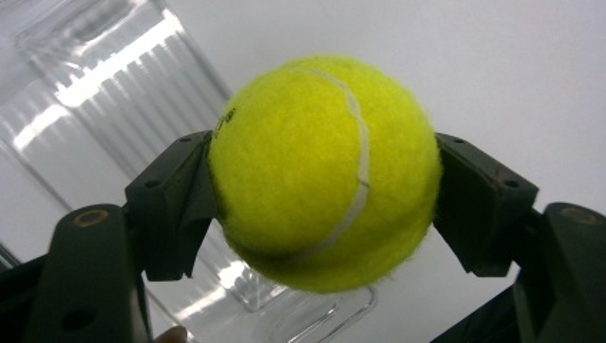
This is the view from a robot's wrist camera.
The tennis ball lies at roughly 7.7 cm from the camera.
The tennis ball is roughly 6.7 cm across.
